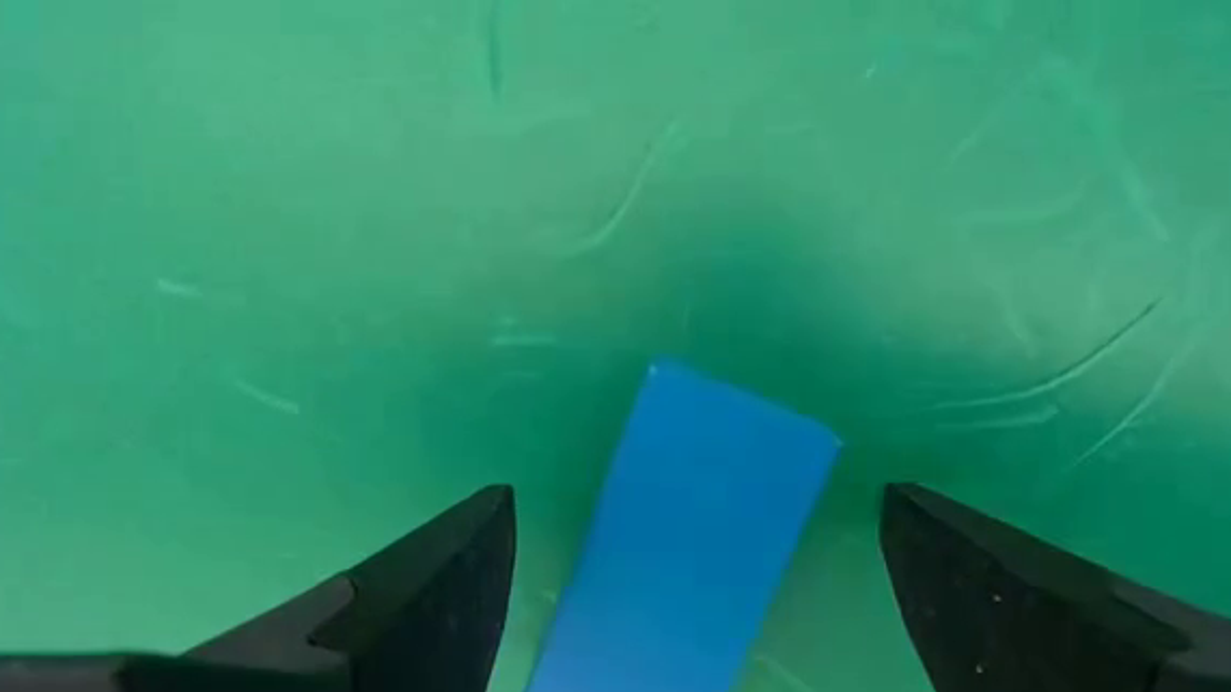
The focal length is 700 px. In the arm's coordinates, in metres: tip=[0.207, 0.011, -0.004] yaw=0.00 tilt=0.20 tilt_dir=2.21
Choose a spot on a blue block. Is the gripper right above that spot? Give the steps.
Blue block: at (680, 565)
Where the gripper would land: (693, 510)
Offset right in the picture ≈ -0.002 m
Offset up in the picture ≈ -0.008 m
Picture right, in the arm's axes = (cos(yaw), sin(yaw)) = (cos(0.00), sin(0.00)) = (1.000, 0.000)
Picture up, in the arm's axes = (-sin(yaw), cos(yaw)) = (0.000, 1.000)
Move = offset right × picture right + offset up × picture up = -0.002 × (1.000, 0.000) + (-0.008) × (0.000, 1.000) = (-0.002, -0.008) m
Goal = tip + move = (0.207, 0.011) + (-0.002, -0.008) = (0.205, 0.003) m
Length of the move = √((-0.002)² + (-0.008)²) = 0.008 m
Lined up (within 0.02 m)? 0.008 < 0.02, so yes
